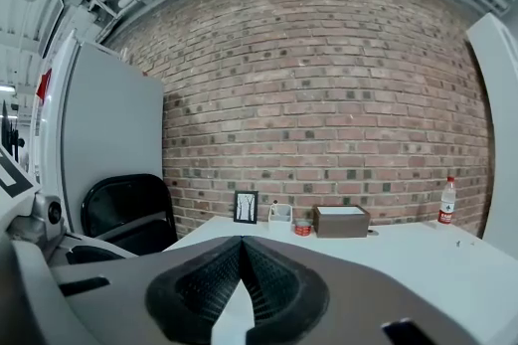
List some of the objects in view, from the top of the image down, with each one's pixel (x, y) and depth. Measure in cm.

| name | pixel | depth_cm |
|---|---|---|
| black picture frame | [254, 203] | 67.8 |
| black folding chair | [132, 213] | 52.5 |
| white container | [279, 215] | 62.9 |
| brown box | [325, 226] | 49.1 |
| red can | [302, 228] | 53.1 |

